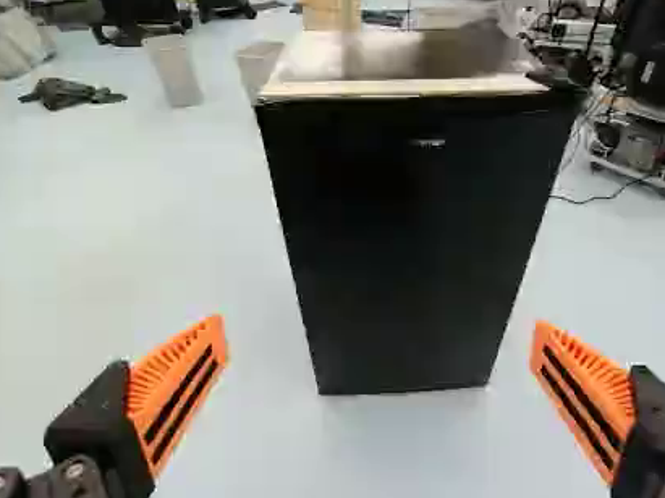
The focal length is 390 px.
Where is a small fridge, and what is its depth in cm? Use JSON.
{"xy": [411, 144], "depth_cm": 58.1}
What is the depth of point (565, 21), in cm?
228.7
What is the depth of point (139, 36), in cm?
392.9
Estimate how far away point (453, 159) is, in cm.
60.1
